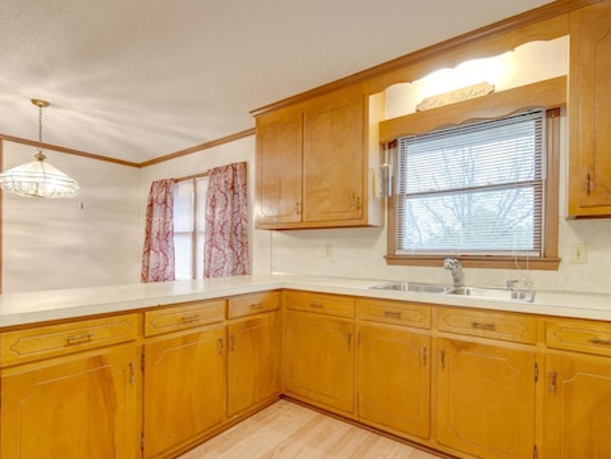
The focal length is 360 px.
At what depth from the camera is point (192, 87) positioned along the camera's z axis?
2871mm

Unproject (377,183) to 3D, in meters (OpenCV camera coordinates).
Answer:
(0.54, -0.34, 2.81)

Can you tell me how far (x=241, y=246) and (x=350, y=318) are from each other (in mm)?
1809

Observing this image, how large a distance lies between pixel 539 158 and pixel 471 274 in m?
0.83

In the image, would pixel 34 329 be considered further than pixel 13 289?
No

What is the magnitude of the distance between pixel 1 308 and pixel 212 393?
122cm

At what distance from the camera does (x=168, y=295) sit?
1.86 meters

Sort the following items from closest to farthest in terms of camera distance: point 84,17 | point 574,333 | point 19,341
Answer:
point 19,341
point 574,333
point 84,17

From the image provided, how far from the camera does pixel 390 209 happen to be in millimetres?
2893

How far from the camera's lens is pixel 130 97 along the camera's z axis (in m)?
3.05

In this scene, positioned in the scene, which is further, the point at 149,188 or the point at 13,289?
the point at 149,188

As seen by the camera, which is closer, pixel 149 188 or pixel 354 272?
pixel 354 272

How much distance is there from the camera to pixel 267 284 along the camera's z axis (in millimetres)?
2562

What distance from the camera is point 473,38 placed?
226 centimetres

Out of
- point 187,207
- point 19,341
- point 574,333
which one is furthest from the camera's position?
point 187,207

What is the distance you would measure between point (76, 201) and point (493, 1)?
4866 millimetres

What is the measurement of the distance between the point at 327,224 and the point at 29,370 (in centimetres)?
206

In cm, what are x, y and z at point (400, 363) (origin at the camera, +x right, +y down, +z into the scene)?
(56, 82, 215)

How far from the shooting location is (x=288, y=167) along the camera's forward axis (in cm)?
308

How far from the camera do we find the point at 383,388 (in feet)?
7.26

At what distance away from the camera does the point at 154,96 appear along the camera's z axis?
119 inches

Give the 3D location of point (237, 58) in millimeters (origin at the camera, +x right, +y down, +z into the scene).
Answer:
(-470, -1133, 2456)

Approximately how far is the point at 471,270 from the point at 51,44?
3.09 meters
